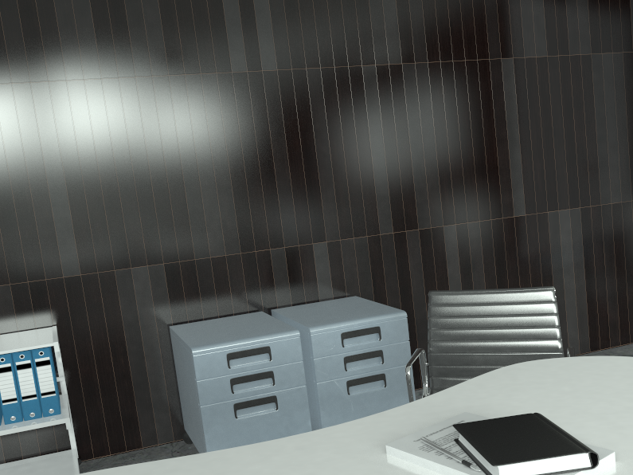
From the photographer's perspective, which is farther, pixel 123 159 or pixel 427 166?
pixel 427 166

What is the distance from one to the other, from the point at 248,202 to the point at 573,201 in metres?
1.97

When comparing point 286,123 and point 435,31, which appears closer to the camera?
point 286,123

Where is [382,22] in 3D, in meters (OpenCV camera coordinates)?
(0.34, -1.12, 3.72)

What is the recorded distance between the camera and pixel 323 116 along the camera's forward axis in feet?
11.8

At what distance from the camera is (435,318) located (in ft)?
8.84

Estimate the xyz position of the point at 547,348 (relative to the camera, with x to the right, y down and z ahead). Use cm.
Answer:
(83, 40, 256)

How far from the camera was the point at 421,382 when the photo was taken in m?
3.92

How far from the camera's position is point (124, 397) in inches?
131

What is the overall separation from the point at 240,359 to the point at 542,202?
6.96 ft

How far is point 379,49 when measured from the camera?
12.2ft

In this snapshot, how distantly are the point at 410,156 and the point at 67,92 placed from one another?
1.76 m

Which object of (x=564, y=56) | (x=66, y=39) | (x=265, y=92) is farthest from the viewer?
(x=564, y=56)

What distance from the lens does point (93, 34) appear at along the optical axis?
10.5 feet

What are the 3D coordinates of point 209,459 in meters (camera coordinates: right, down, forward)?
(-0.20, 0.41, 1.28)

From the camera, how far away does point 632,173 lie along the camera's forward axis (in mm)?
4341

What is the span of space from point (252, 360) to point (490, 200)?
5.79 feet

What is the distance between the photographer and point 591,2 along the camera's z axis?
4190 mm

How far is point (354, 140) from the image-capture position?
12.1 ft

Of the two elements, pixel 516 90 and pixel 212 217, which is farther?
pixel 516 90

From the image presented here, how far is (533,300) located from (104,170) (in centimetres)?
195

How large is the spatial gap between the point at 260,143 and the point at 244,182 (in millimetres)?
215

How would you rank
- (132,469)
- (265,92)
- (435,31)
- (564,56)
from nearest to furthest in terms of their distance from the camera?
(132,469) → (265,92) → (435,31) → (564,56)
